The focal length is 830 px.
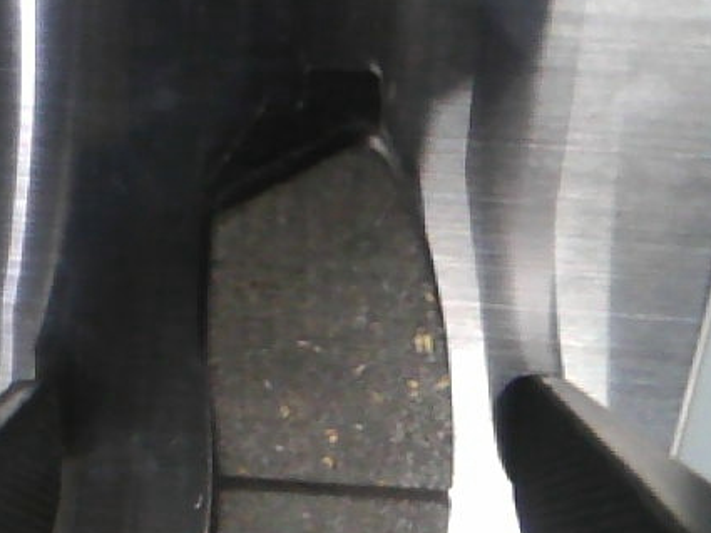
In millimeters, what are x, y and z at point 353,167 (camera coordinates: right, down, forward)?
(0, -12, 102)

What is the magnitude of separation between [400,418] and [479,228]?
33 millimetres

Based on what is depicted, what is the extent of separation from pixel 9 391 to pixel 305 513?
46 millimetres

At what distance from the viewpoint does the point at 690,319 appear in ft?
0.434

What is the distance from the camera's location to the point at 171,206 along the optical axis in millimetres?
127

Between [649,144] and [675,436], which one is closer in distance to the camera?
[649,144]

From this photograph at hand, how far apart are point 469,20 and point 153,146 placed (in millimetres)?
50

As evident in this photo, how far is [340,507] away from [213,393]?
0.024 meters

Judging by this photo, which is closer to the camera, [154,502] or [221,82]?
[221,82]

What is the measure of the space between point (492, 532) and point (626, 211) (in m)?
0.062

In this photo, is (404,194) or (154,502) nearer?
(404,194)

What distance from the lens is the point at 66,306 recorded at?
133mm

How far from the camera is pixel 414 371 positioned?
4.37 inches

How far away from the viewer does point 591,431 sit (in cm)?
11.1

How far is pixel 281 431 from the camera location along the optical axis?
11.4cm

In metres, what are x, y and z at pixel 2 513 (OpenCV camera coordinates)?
(-0.041, 0.029, 0.096)

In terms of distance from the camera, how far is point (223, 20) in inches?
4.58

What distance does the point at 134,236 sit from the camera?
0.129 meters

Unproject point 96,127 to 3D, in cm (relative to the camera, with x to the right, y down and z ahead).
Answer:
(-3.9, -2.1, 12.3)

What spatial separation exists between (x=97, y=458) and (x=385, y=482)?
0.056 meters

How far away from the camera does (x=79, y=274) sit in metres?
0.131
